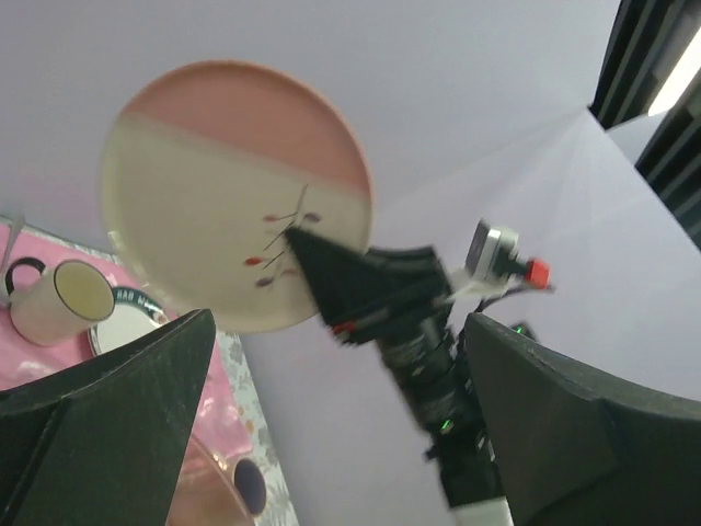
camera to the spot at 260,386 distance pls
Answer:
104.9 centimetres
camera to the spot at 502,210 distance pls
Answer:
94.2 centimetres
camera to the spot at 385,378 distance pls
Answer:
96.6 centimetres
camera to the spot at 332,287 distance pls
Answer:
33.0 centimetres
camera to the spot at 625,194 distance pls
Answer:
86.2 centimetres
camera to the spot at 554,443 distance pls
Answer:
8.6 centimetres
